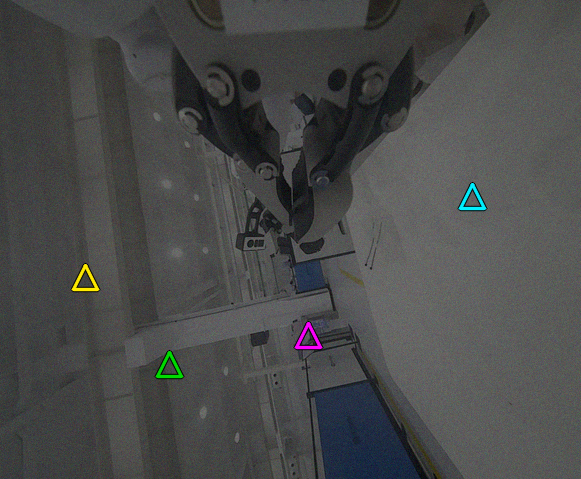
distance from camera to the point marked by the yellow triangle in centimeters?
239 cm
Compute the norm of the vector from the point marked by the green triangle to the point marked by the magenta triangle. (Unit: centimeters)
217 cm
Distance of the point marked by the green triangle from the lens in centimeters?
296 cm
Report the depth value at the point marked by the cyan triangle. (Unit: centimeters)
21 cm
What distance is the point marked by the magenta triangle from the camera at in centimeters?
360 cm
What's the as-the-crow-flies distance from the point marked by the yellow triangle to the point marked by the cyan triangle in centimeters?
350 cm
